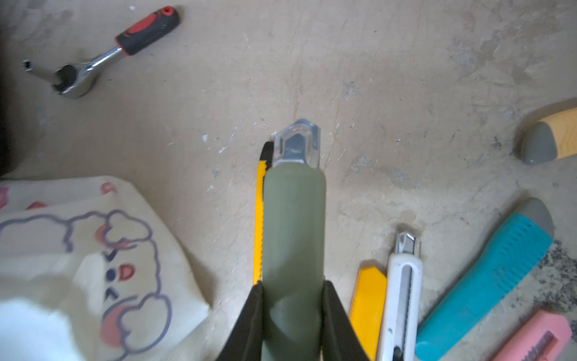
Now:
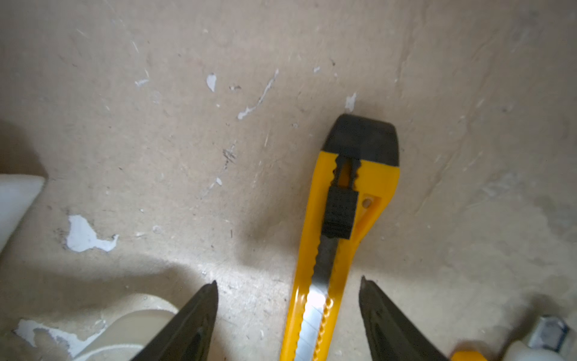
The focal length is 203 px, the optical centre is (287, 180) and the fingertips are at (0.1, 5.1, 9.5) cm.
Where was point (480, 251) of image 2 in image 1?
[358, 203]
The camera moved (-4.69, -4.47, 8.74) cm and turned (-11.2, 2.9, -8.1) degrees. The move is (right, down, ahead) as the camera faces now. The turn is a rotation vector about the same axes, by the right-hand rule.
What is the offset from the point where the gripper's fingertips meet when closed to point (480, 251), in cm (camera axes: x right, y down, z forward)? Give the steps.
In image 1: (358, 203)
Lens distortion: small
Without the rotation = (358, 203) rotated by (11.2, -2.9, 8.1) degrees = (345, 172)
Disparity in x = 345 - 480 = -135 px
Pixels from centre = 345 - 287 = 58 px
Depth = (focal length × move right - pixels from centre × move ahead) / disparity = (203 × (-4.69) - 58 × 8.74) / (-135) = (-952.07 - 506.92) / (-135) = -1458.99 / (-135) = 10.8 cm
Right of the camera ≈ 10.3 cm
Down from the camera ≈ 3.6 cm
From the fingertips = (right, down, depth) - fingertips = (10.3, 3.6, 10.8) - (0.1, 5.1, 9.5) = (10.2, -1.5, 1.3) cm
Would closing now pinch that exact spot? no
